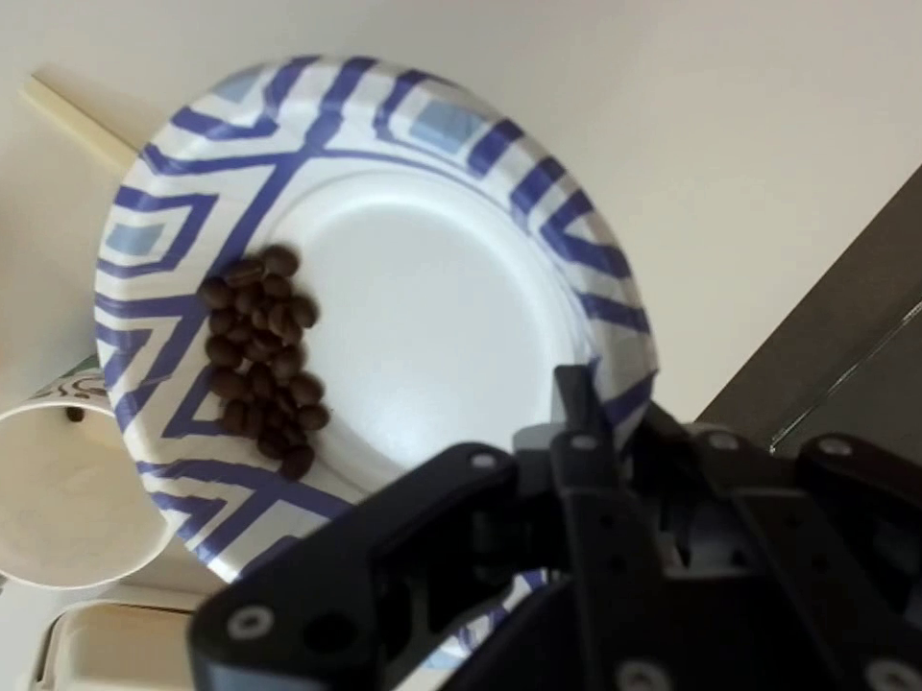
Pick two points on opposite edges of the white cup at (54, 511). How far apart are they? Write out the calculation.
Real size ≈ 8.5 cm
Endpoints: (10, 410), (87, 586)
Apparent size = √((87 - 10)² + (586 - 410)²) = 192 px
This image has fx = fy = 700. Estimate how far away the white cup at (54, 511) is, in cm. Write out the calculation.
Distance = focal length · real size / apparent size = 700 · 8.5 / 192 = 31.0 cm
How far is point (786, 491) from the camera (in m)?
0.107
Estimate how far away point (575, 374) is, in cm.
16.3
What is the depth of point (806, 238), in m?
0.462
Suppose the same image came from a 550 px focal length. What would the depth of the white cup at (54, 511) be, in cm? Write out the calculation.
Distance = focal length · real size / apparent size = 550 · 8.5 / 192 = 24.3 cm
